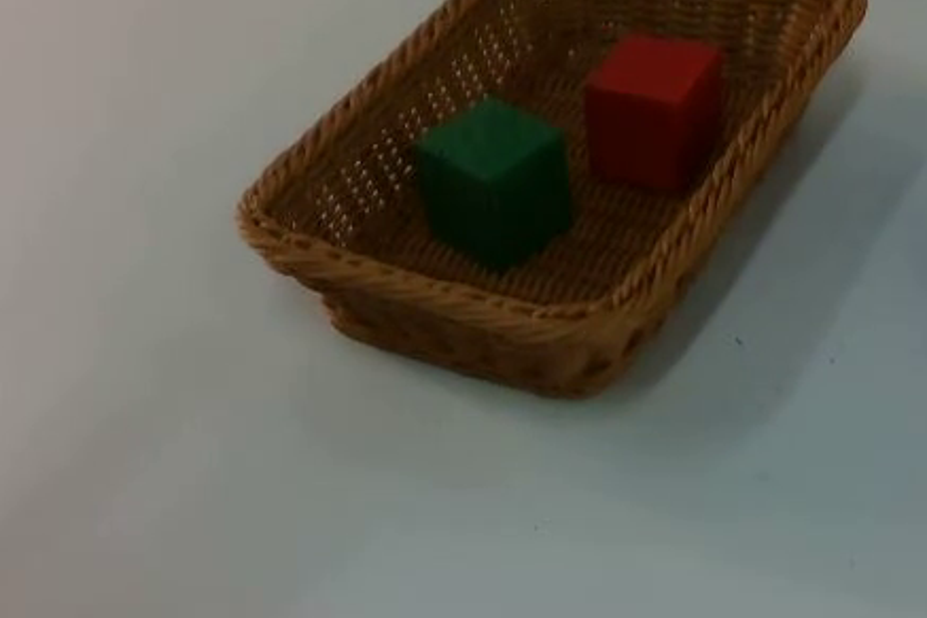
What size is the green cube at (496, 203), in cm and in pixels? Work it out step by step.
Physical size ≈ 7.7 cm
Opposite edges: (484, 100), (505, 269)
Size in the image = √((505 − 484)² + (269 − 100)²) = 170 px
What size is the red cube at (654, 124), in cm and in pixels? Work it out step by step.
Physical size ≈ 7.0 cm
Opposite edges: (654, 37), (654, 187)
Size in the image = 187 − 37 = 150 px
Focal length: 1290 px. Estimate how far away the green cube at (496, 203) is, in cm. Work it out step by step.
Distance = focal length × physical size ÷ size in the image = 1290 × 7.7 ÷ 170 = 58.4 cm
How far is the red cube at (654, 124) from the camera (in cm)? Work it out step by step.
Distance = focal length × physical size ÷ size in the image = 1290 × 7.0 ÷ 150 = 60.2 cm
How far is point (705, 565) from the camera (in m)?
0.485
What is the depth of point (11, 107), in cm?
74.1
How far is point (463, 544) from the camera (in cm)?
50.3
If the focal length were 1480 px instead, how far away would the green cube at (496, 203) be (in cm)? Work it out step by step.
Distance = focal length × physical size ÷ size in the image = 1480 × 7.7 ÷ 170 = 67.0 cm
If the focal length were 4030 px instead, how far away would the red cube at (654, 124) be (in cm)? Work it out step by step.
Distance = focal length × physical size ÷ size in the image = 4030 × 7.0 ÷ 150 = 188.1 cm
